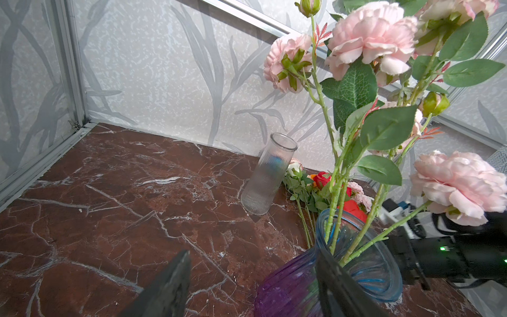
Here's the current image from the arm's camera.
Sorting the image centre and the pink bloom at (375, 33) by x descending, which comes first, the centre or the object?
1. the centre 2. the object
2.
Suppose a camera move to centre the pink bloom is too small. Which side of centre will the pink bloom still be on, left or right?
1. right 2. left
1.
